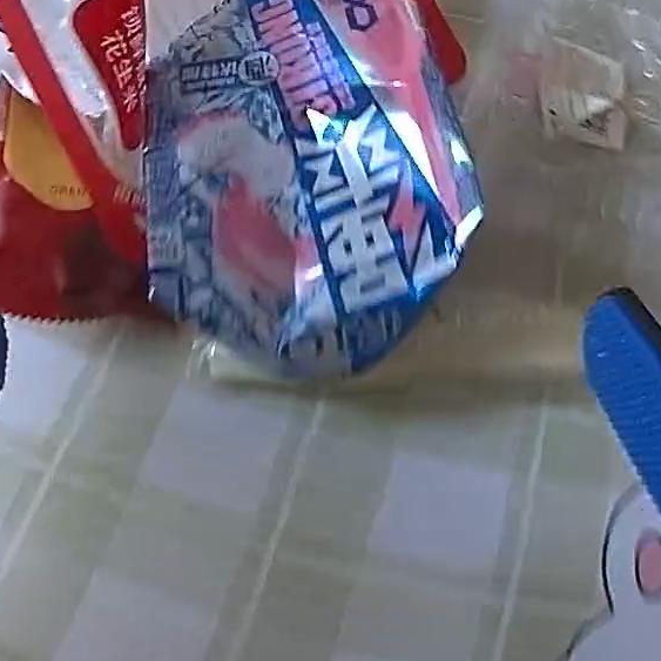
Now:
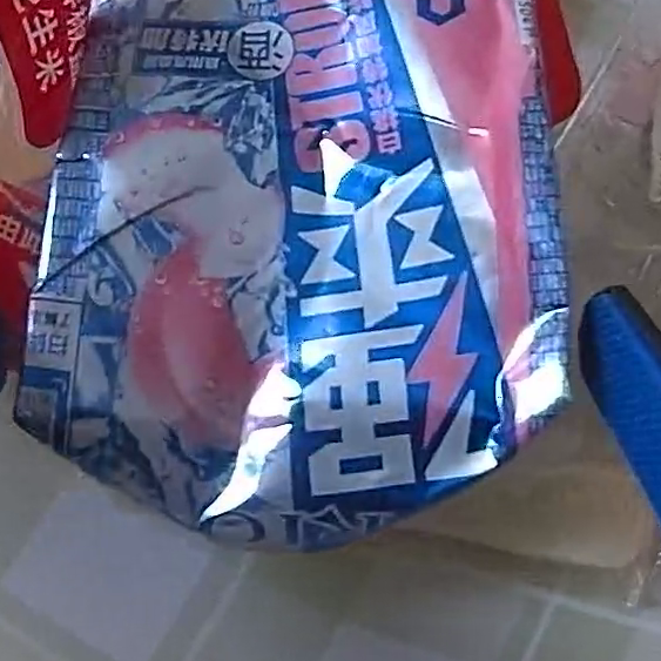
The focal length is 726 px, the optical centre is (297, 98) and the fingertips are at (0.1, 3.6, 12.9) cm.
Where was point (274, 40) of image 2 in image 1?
[265, 61]
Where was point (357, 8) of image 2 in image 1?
[312, 33]
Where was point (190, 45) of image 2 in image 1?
[214, 73]
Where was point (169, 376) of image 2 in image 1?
[243, 258]
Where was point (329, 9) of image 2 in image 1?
[295, 37]
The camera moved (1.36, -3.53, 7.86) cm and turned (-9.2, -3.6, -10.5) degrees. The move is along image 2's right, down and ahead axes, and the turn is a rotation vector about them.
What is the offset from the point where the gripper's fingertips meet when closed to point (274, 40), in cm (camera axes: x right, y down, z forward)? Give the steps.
Same point in image 1: (265, 61)
Lens distortion: small
With the camera's turn undone = (265, 61) rotated by (9.2, 3.6, 10.5) degrees = (329, -58)
Shift in y = -58 - 40 = -98 px
Pixels from centre = -58 - 98 = -156 px
Depth = (focal length · move down - pixels from centre · move ahead) / shift = (726 · (-3.53) - (-156) · 7.86) / (-98) = (-2562.78 - (-1226.16)) / (-98) = -1336.62 / (-98) = 13.6 cm
Right of the camera = (x - centre x) · depth / focal length = (274 - 297) · 13.6 / 726 = -0.4 cm
Down from the camera = (y - centre y) · depth / focal length = (40 - 98) · 13.6 / 726 = -1.1 cm
Offset = (right, down, depth) - fingertips = (-0.4, -1.1, 13.6) - (0.1, 3.6, 12.9) = (-0.5, -4.7, 0.7) cm
Is that point where the fingertips would close? no
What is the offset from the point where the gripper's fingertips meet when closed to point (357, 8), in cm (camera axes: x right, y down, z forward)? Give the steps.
Same point in image 1: (312, 33)
Lens distortion: small
With the camera's turn undone = (312, 33) rotated by (9.2, 3.6, 10.5) degrees = (382, -79)
Shift in y = -79 - 8 = -87 px
Pixels from centre = -79 - 98 = -177 px
Depth = (focal length · move down - pixels from centre · move ahead) / shift = (726 · (-3.53) - (-177) · 7.86) / (-87) = (-2562.78 - (-1391.22)) / (-87) = -1171.56 / (-87) = 13.5 cm
Right of the camera = (x - centre x) · depth / focal length = (357 - 297) · 13.5 / 726 = 1.1 cm
Down from the camera = (y - centre y) · depth / focal length = (8 - 98) · 13.5 / 726 = -1.7 cm
Offset = (right, down, depth) - fingertips = (1.1, -1.7, 13.5) - (0.1, 3.6, 12.9) = (1.0, -5.3, 0.6) cm
Is that point where the fingertips would close? no
